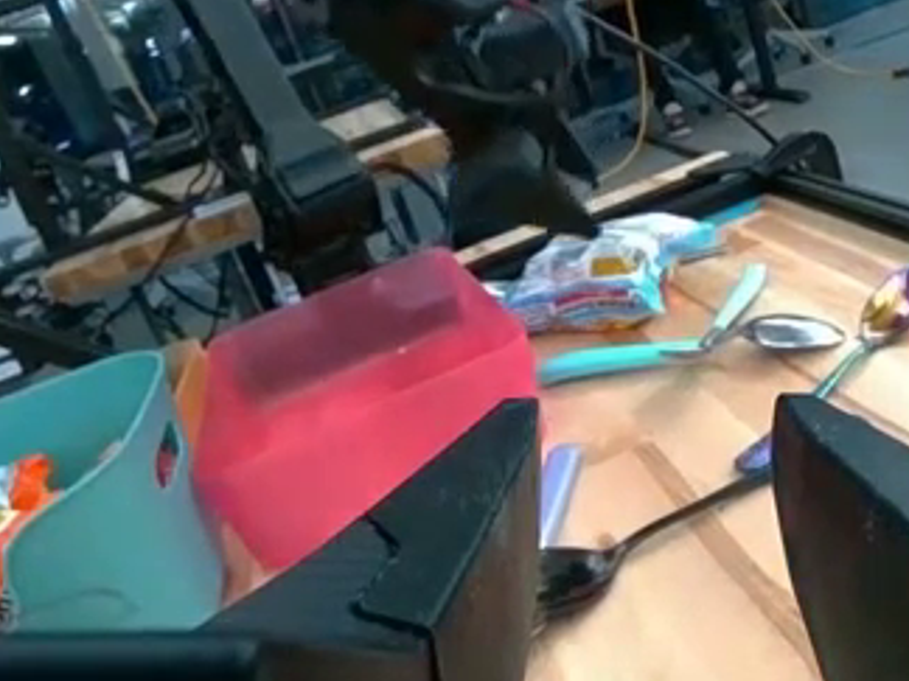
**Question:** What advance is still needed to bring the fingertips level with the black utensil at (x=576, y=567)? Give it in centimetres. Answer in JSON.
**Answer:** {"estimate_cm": 22.7}

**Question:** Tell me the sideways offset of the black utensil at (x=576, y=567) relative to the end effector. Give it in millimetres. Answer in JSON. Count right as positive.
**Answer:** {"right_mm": -15}

